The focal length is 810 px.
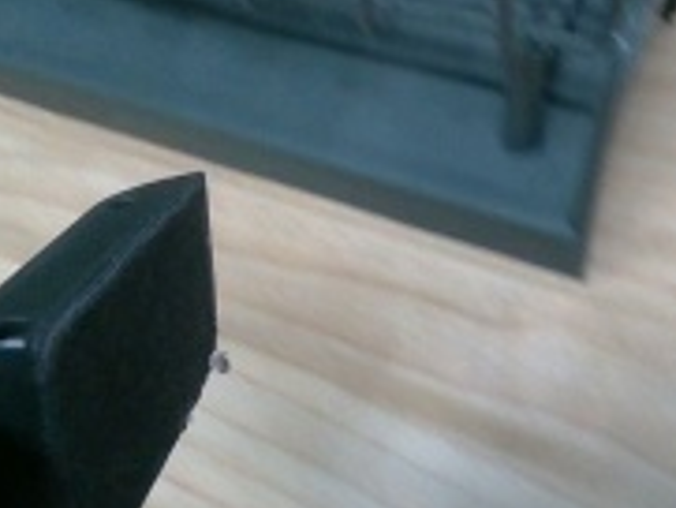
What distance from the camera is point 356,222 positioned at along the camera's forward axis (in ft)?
0.603

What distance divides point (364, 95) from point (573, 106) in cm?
4.7

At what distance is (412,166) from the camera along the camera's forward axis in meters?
0.172

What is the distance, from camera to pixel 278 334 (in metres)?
0.169

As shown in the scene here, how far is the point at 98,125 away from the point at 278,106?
5.4 cm

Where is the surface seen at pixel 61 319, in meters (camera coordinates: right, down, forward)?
(-0.021, 0.005, 0.067)

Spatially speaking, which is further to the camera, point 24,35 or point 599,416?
point 24,35

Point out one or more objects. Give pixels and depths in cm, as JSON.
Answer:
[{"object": "basket", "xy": [442, 162], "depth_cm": 17.0}]

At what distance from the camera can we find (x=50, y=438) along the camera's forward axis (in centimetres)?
6.8

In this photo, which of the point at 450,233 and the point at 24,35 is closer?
the point at 450,233

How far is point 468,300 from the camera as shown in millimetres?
167

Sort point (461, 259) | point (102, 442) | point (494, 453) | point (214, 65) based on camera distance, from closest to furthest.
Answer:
point (102, 442) < point (494, 453) < point (461, 259) < point (214, 65)

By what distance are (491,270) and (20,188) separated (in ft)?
0.376

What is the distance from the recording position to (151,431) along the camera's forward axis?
3.26 inches

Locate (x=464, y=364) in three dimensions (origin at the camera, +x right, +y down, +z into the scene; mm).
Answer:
(25, 21, 159)

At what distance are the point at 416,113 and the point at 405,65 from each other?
13 mm

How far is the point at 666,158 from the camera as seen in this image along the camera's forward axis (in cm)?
18.1

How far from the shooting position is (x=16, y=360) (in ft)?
0.213
